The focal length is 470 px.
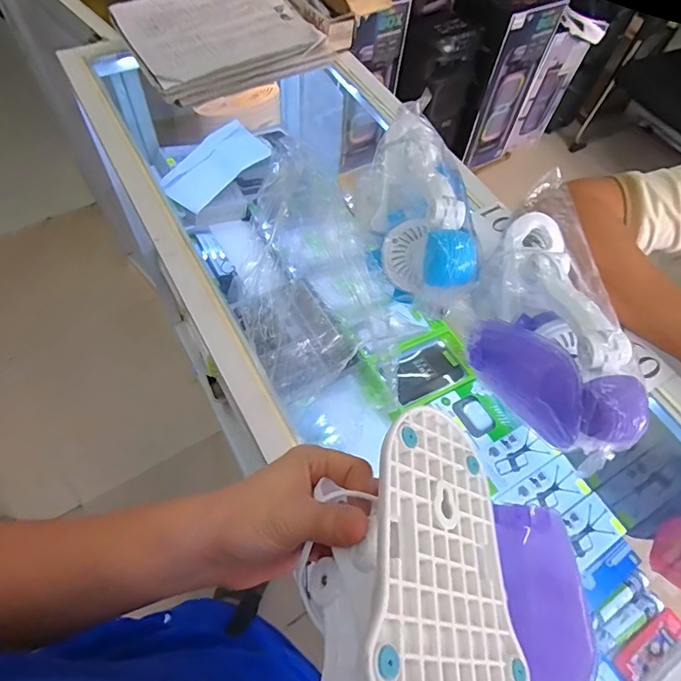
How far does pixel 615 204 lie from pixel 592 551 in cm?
43.2

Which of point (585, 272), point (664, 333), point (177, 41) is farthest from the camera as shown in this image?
point (177, 41)

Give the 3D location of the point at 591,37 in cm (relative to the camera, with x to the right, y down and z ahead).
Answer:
(103.6, -125.4, 193.1)

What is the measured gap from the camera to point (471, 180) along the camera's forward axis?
1.937ft

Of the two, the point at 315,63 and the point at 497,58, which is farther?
the point at 497,58

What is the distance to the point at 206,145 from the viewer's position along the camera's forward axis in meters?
0.873

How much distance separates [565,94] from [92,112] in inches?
93.22

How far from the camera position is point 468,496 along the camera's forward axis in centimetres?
26.6

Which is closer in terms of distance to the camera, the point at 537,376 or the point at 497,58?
the point at 537,376

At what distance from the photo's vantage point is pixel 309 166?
1033mm

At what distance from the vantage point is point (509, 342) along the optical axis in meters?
0.409

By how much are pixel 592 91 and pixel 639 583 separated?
2523mm

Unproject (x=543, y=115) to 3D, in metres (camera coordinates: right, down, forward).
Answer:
(1.012, -1.118, 2.325)

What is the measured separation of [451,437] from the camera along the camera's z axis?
0.911 ft

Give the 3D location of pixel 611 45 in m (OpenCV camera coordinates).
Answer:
(1.245, -1.357, 2.151)

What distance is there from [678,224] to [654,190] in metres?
0.047

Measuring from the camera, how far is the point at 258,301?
2.452 feet

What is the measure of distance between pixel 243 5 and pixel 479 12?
1498 mm

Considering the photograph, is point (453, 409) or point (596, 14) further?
point (596, 14)

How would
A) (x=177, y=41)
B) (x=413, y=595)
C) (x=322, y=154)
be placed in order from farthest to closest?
(x=322, y=154) > (x=177, y=41) > (x=413, y=595)

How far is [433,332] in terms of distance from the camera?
30.78 inches

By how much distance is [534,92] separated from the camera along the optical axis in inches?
83.97

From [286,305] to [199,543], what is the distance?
1.698ft
